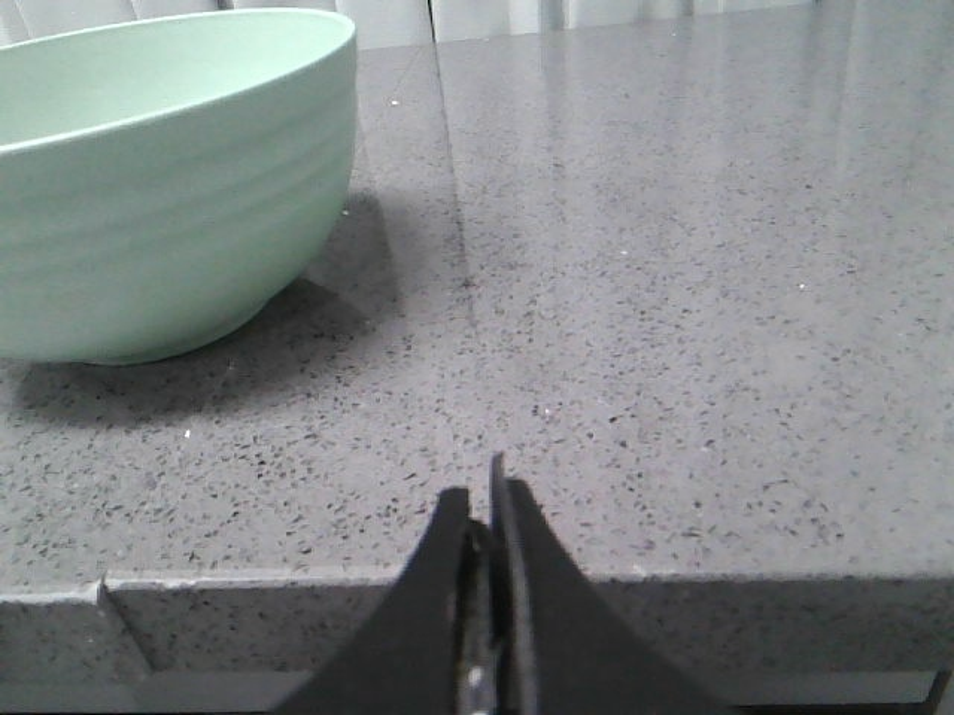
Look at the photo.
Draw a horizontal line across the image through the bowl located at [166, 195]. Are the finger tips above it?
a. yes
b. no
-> b
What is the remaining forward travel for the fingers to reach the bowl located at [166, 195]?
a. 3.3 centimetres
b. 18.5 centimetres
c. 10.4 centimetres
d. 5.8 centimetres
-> c
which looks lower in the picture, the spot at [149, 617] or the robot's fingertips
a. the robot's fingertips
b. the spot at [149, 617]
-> b
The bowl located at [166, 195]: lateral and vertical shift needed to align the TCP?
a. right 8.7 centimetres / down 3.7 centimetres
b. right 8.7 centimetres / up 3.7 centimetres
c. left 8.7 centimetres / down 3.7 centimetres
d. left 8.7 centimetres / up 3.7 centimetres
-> d
